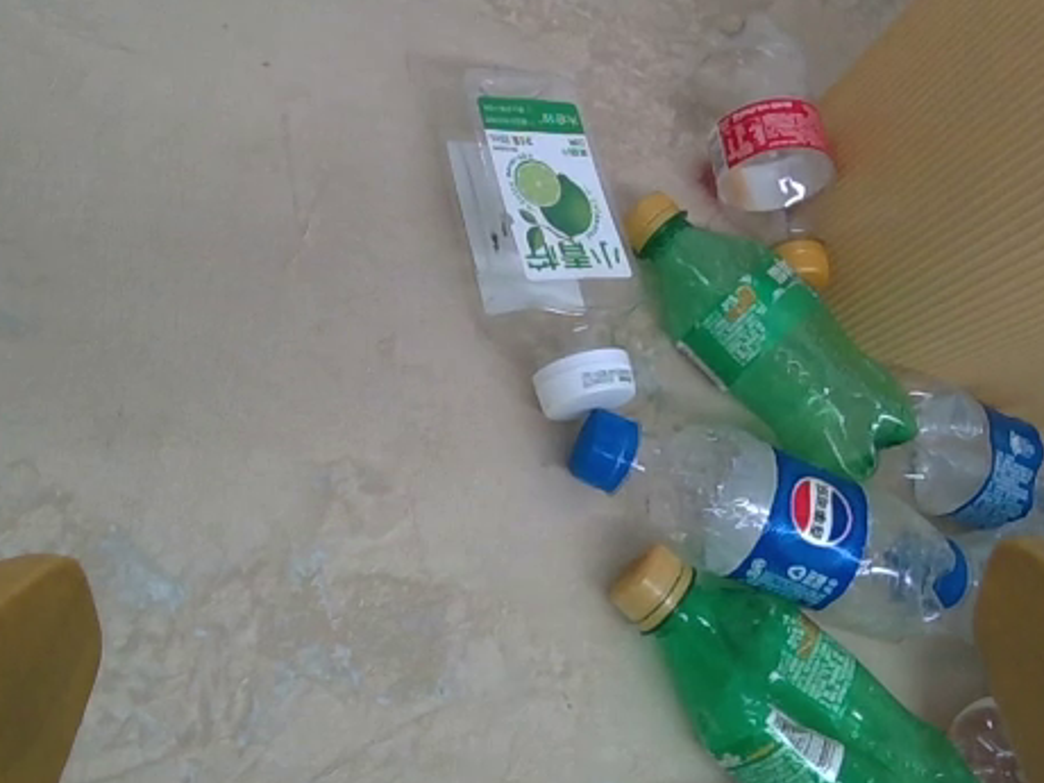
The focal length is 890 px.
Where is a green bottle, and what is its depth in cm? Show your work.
Position in the image: (738, 312)
Edges: (635, 208), (874, 447)
Apparent size = sqrt((874 - 635)**2 + (447 - 208)**2) = 338 px
Physical size ~ 15.2 cm
Depth = focal length * physical size / apparent size = 890 * 15.2 / 338 = 40.0 cm
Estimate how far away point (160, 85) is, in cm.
37.2
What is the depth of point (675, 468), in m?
0.35
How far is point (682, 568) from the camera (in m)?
0.34
